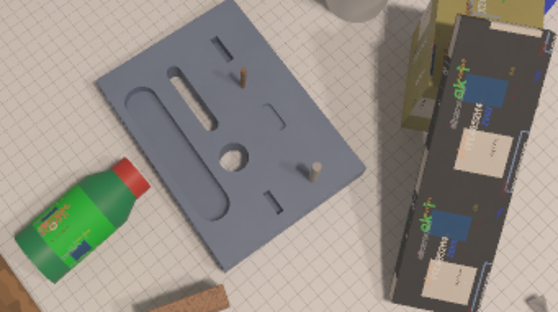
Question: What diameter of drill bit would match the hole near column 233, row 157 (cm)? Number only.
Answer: 2.2

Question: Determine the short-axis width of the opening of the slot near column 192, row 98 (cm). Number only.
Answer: 1.1

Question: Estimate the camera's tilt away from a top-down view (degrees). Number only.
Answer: 16

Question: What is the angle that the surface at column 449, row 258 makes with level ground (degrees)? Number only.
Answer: 35

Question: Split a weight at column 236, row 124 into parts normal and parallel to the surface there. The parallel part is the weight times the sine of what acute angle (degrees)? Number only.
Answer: 0

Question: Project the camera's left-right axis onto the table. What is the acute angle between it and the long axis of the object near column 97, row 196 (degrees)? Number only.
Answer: 44

